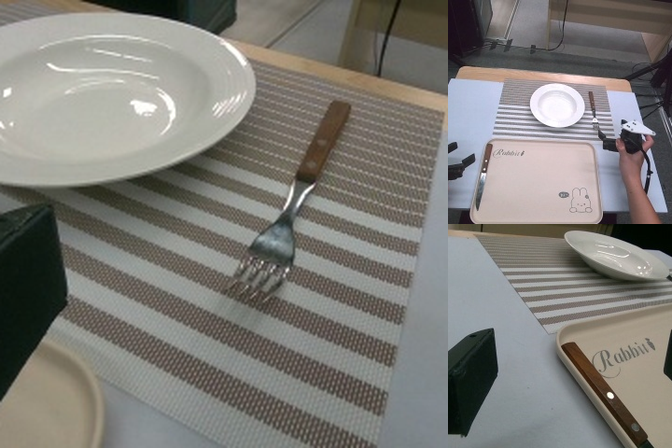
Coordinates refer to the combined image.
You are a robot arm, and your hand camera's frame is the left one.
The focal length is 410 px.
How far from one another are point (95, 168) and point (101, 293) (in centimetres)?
6.3

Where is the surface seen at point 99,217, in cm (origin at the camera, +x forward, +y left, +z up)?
(23.0, 7.0, 0.4)

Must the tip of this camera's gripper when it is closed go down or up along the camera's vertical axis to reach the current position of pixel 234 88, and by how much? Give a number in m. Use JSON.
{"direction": "up", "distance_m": 0.096}

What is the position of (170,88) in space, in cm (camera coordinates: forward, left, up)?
(30.5, 4.0, 10.2)

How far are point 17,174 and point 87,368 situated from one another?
10.4 cm

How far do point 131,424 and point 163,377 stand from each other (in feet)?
0.069

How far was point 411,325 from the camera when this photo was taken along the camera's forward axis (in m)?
0.189

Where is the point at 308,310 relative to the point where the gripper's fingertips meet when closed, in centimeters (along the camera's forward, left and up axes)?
(8.1, -2.9, -3.5)

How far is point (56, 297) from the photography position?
8.4 centimetres

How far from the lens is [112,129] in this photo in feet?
0.916

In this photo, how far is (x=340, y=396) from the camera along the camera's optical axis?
0.544 ft

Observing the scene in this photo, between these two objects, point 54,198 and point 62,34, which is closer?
point 54,198

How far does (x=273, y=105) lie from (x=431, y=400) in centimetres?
23.3

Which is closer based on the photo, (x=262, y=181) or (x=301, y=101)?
(x=262, y=181)

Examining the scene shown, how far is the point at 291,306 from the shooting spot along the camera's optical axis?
195 mm

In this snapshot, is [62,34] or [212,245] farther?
[62,34]

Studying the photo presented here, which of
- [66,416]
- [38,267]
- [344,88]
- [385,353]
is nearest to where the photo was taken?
[38,267]

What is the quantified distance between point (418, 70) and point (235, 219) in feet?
7.243

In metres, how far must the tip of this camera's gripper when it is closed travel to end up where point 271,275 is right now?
0.097

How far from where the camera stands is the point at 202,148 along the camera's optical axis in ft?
0.711

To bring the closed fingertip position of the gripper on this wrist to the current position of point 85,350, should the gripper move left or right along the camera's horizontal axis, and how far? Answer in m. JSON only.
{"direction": "left", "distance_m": 0.072}

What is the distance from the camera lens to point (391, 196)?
0.823 ft

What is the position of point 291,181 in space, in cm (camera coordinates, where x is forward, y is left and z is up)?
(25.7, -4.3, 2.7)

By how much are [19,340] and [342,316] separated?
153mm

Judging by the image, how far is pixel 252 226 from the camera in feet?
0.753

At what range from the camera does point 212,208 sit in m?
0.238

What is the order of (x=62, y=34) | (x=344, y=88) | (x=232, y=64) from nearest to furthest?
(x=232, y=64)
(x=62, y=34)
(x=344, y=88)
